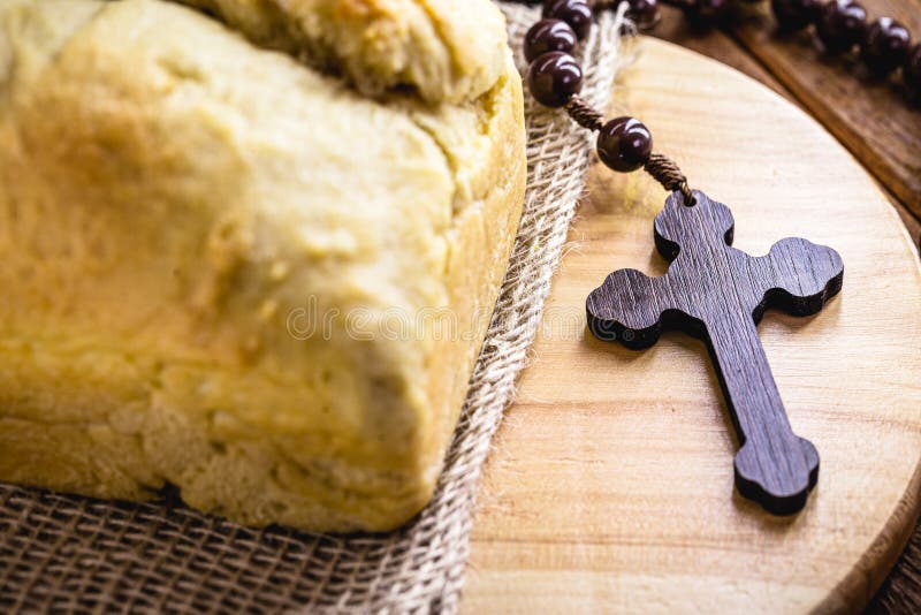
Give me the direct distance from the rosary bead @ (885, 45) to the dark wood crucifix @ (727, 329). In centimeters, please. Round it.
Answer: 8 centimetres
Tell me which of the dark wood crucifix @ (727, 329) and the rosary bead @ (885, 45) is more distant from the lens.
Answer: The rosary bead
Of the two, point (752, 14) and point (698, 138), which is closest to the camera?
Answer: Point (698, 138)
Which object, point (699, 84) or point (402, 104), has more distance to the camera?
Answer: Point (699, 84)
Please give distance of point (698, 138) from point (402, 104). In centimeters, please. Round it.
Answer: 7 centimetres
Measure point (699, 84) to point (752, 14), straight line. In centimeters, please. Round it.
Answer: 4 centimetres
